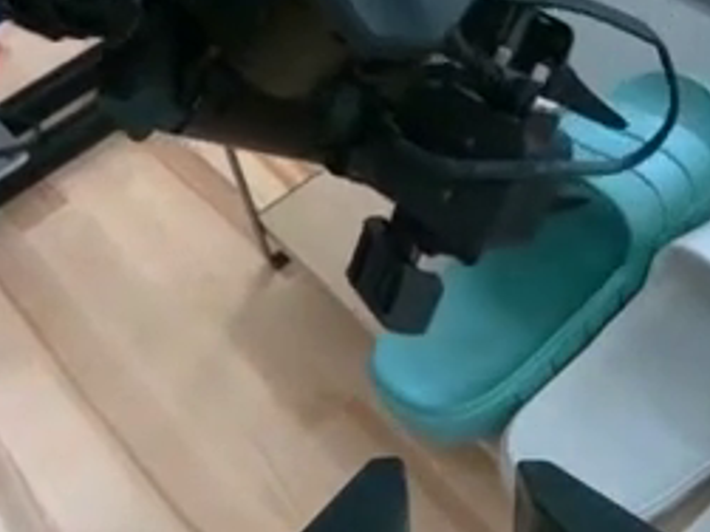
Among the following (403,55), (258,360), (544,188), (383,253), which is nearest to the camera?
(403,55)

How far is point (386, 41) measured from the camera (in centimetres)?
26.2

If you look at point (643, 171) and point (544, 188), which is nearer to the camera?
point (544, 188)

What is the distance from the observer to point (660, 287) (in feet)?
1.49

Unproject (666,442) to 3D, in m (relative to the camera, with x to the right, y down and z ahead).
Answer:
(0.144, 0.082, 0.415)

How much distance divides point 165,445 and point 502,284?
217 millimetres

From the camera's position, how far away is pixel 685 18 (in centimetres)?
203.0

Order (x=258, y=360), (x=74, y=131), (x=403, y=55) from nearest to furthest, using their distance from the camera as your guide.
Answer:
(x=403, y=55) → (x=258, y=360) → (x=74, y=131)

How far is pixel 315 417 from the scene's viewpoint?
1.752 ft

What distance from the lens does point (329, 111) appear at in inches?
13.26

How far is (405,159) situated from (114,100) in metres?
0.11

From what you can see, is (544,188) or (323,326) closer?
(544,188)

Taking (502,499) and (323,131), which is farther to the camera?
(502,499)

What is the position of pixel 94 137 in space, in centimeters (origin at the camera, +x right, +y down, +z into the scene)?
(-19.1, -9.4, 70.3)

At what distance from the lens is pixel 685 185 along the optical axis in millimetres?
462

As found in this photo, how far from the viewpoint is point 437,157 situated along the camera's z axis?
1.113 feet

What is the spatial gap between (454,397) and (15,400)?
28.9 cm

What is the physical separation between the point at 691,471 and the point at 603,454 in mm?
39

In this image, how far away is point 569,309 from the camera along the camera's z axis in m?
0.47

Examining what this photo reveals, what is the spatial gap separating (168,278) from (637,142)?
1.016 ft

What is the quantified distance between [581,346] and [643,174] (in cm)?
9.1

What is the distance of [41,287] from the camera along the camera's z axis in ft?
2.06

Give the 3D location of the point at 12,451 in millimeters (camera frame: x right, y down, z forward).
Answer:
(-203, 111, 552)
